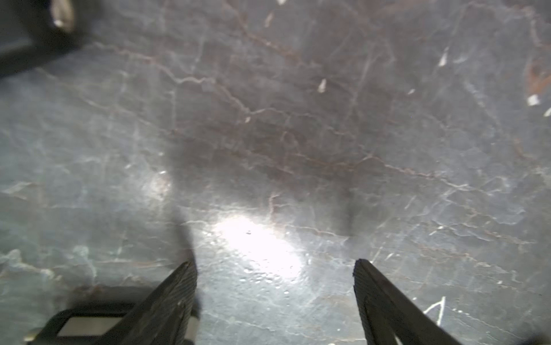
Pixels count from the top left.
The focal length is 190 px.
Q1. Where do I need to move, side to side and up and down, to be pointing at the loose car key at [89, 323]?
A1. 8.7 cm left and 1.4 cm down to line up with the loose car key at [89, 323].

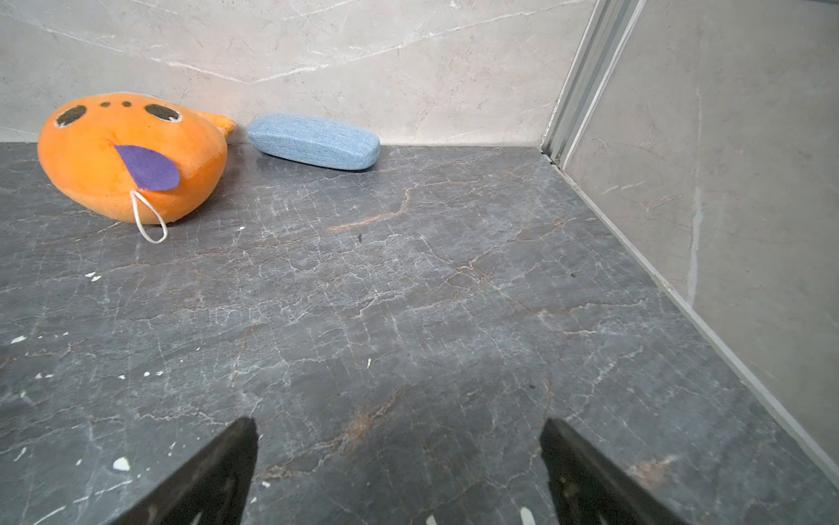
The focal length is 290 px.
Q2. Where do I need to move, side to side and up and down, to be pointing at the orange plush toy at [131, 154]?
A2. 18.7 cm left and 6.0 cm up to line up with the orange plush toy at [131, 154].

